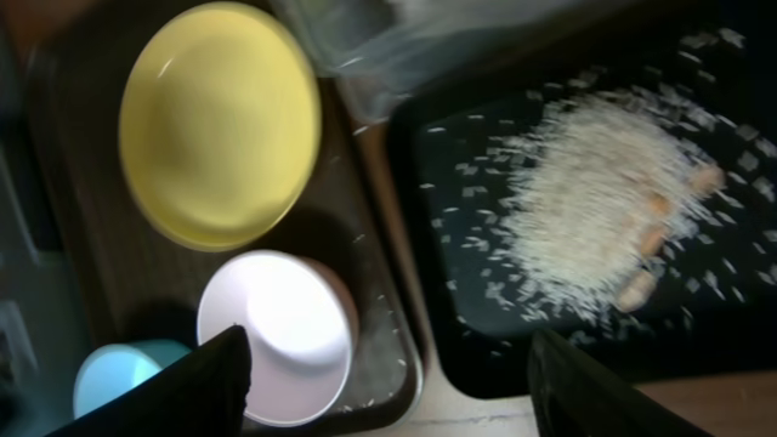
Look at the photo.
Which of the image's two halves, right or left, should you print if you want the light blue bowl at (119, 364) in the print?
left
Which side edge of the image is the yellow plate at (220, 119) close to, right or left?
left
